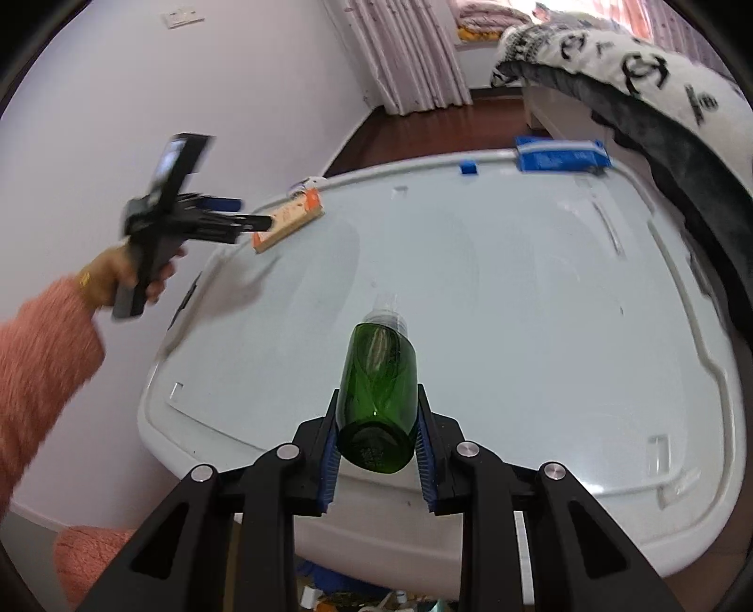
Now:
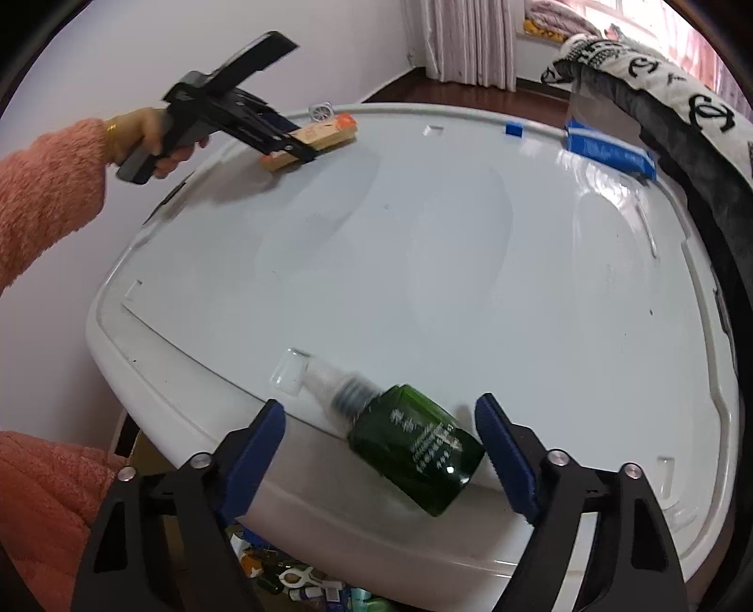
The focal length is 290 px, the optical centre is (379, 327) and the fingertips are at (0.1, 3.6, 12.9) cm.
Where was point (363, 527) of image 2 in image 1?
[400, 543]
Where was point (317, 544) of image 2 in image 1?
[367, 563]
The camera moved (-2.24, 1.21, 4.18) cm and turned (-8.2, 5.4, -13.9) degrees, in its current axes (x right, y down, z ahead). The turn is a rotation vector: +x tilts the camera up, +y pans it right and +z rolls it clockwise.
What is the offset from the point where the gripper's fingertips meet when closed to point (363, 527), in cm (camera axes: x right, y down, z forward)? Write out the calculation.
Same point in image 1: (400, 543)
Lens distortion: too large to triangulate
Depth: about 11.3 cm
Right of the camera: about -0.8 cm
Down from the camera: about 9.5 cm
From the fingertips = (right, down, depth) - fingertips = (-0.8, 9.5, 11.3) - (0.1, 3.6, 12.9) = (-0.9, 5.9, -1.6) cm
Between the fingers? no
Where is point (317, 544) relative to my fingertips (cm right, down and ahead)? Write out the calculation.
Same point in image 1: (367, 563)
Lens distortion: too large to triangulate
Depth: about 11.0 cm
Right of the camera: about -3.0 cm
Down from the camera: about 10.6 cm
From the fingertips = (right, down, depth) - fingertips = (-3.0, 10.6, 11.0) - (0.1, 3.6, 12.9) = (-3.1, 7.0, -1.9) cm
Between the fingers? no
